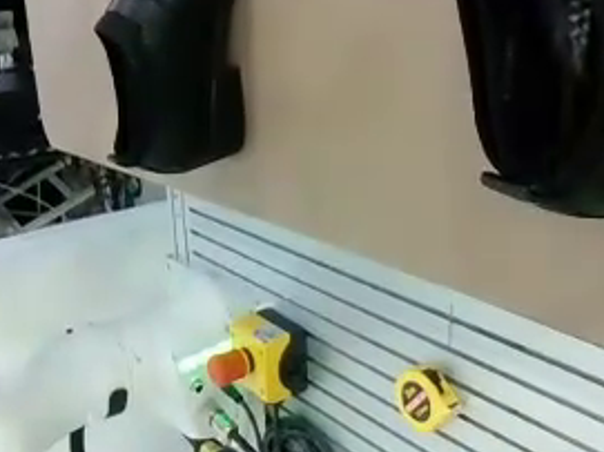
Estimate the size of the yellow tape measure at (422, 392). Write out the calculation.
True size ≈ 5.9 cm
Edge pixels: (407, 370), (443, 424)
Size in pixels = √((443 - 407)² + (424 - 370)²) = 65 px
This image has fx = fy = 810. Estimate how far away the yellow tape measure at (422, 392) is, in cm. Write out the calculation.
Depth = focal length × true size / size in pixels = 810 × 5.9 / 65 = 73.5 cm
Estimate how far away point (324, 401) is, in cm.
89.4
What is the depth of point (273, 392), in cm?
88.3
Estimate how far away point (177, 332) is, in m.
0.978
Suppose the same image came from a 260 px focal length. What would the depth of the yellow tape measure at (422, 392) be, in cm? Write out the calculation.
Depth = focal length × true size / size in pixels = 260 × 5.9 / 65 = 23.6 cm
